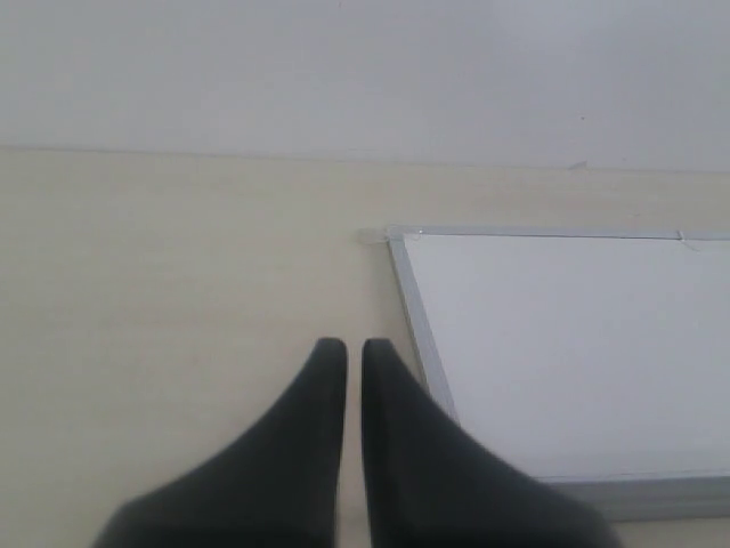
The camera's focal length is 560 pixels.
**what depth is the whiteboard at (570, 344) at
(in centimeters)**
42.5

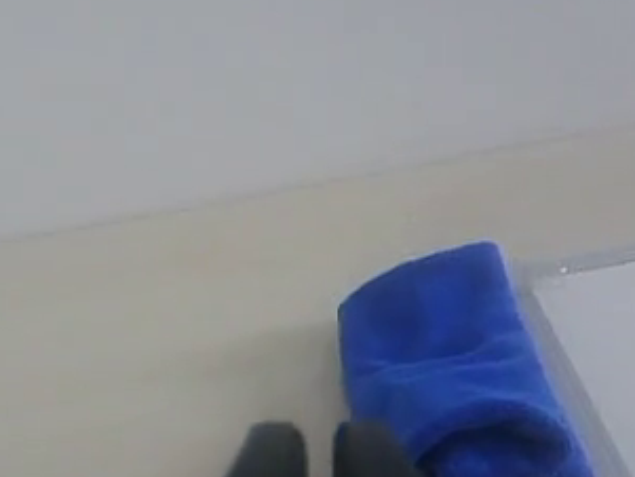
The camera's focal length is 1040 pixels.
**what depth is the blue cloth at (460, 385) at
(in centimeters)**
40.9

